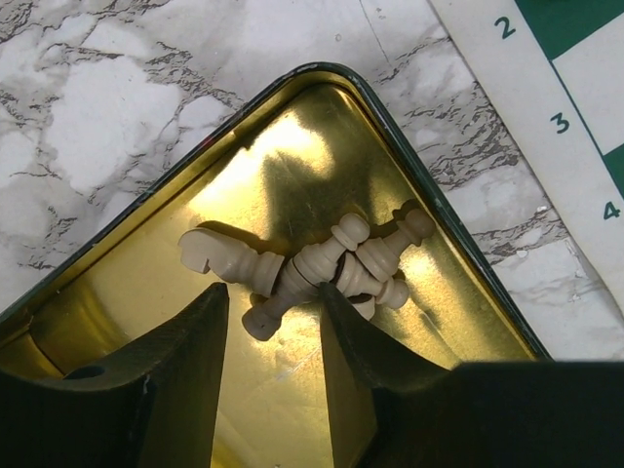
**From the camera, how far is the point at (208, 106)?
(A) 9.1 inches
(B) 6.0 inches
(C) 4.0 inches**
B

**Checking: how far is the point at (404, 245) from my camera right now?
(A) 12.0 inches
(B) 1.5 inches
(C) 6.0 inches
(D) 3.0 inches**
C

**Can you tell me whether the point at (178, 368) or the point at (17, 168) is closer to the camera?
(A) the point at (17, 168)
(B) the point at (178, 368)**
B

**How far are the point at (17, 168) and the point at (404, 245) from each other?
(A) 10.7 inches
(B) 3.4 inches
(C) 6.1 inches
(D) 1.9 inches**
C

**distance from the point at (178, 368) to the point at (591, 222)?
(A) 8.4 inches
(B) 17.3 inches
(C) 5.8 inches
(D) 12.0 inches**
C

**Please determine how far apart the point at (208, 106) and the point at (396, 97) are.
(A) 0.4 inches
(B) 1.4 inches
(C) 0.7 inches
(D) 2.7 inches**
D

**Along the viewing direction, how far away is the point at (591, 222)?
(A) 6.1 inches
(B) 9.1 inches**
A

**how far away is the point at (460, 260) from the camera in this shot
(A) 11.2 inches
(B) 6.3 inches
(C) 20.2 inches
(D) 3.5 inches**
B

